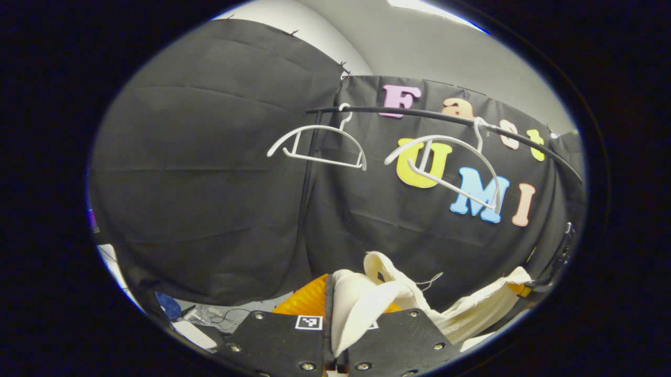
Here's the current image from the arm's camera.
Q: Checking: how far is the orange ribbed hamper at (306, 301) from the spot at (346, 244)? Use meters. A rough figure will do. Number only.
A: 1.03
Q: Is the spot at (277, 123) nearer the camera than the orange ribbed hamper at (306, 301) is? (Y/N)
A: N
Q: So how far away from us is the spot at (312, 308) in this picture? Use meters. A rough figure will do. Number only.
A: 0.08
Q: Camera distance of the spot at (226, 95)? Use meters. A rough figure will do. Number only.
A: 0.50
